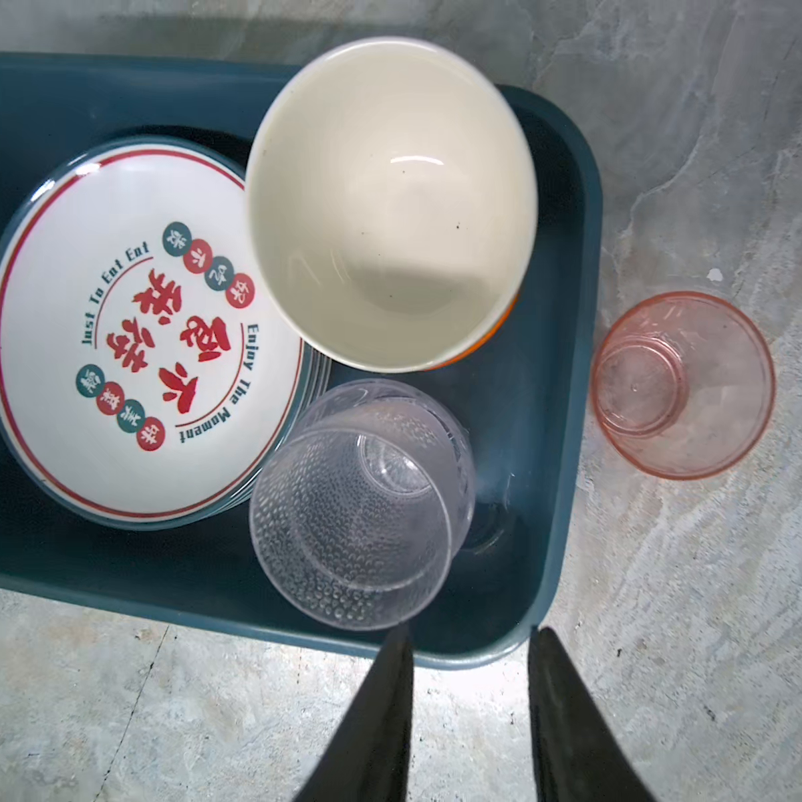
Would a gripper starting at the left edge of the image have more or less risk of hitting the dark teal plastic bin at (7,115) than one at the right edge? more
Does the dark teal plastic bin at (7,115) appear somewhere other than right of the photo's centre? yes
